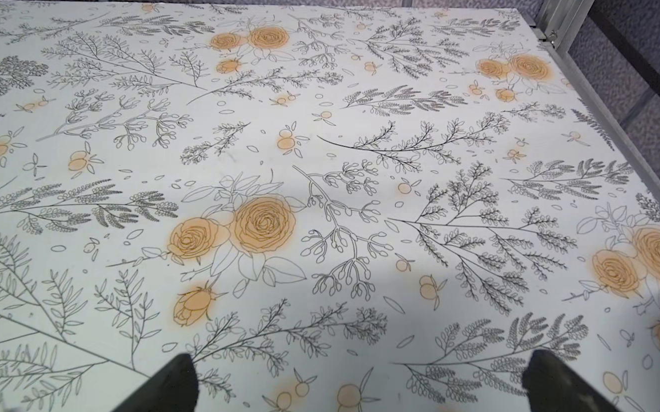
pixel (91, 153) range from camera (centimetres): 24.6
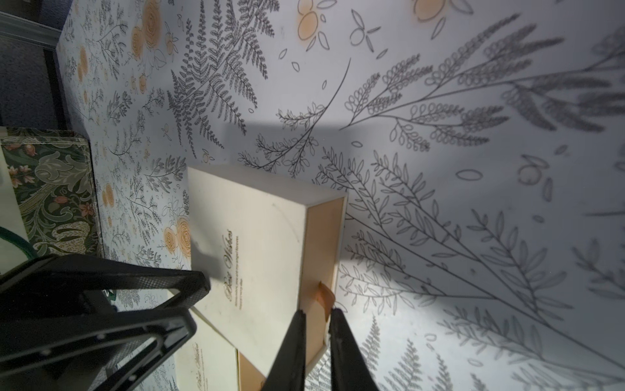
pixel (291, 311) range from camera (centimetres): 9.6
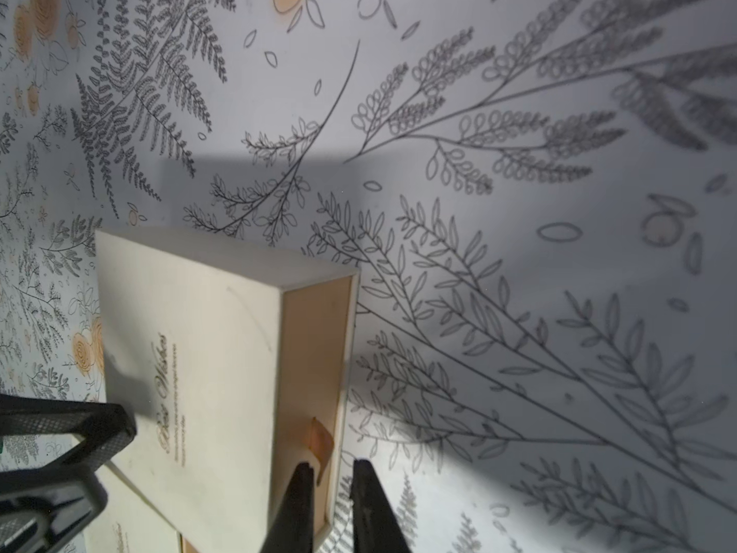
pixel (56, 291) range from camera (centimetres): 23.7
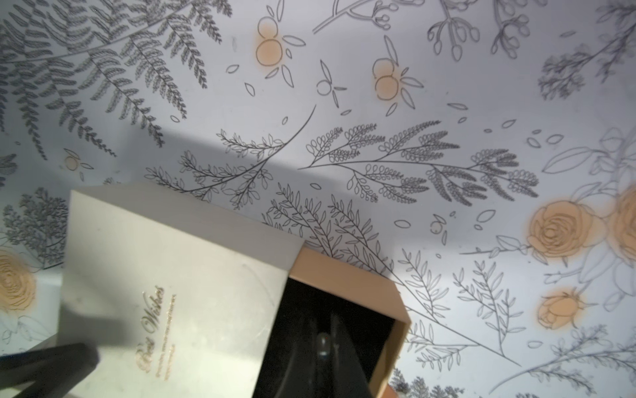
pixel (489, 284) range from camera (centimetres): 11.4
